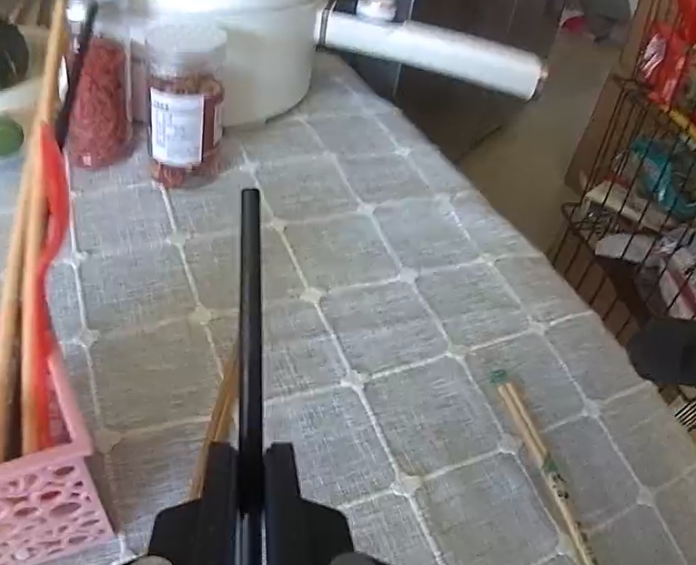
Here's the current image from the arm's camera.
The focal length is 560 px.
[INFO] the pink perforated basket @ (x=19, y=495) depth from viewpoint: 16 cm
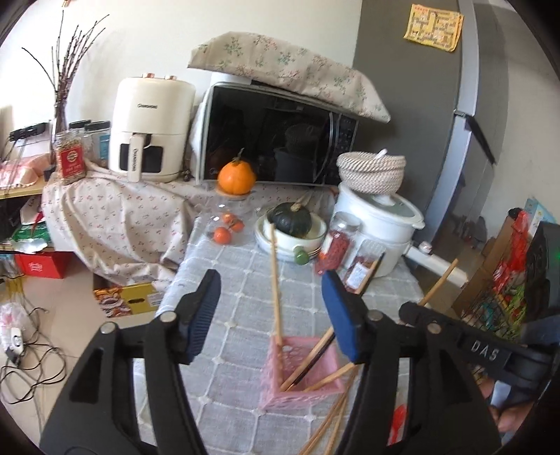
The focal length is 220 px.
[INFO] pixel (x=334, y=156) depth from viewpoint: 62 cm
